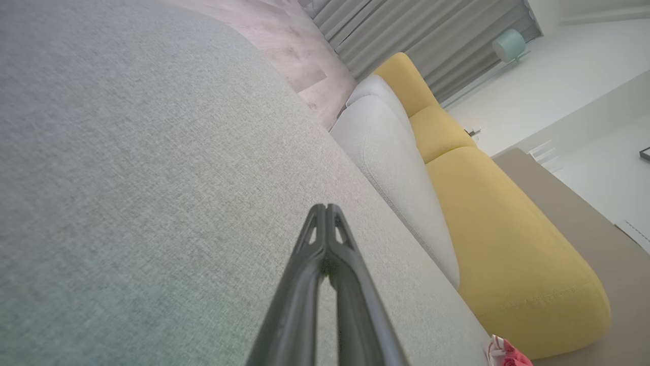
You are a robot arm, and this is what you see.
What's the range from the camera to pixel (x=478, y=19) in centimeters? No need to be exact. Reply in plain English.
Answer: In camera coordinates, pixel (x=478, y=19) has a depth of 284 cm.
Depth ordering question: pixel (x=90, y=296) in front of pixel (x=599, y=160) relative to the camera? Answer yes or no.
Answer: yes
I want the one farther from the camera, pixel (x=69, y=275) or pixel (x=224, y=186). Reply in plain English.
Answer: Of pixel (x=69, y=275) and pixel (x=224, y=186), the one with the larger depth is pixel (x=224, y=186).
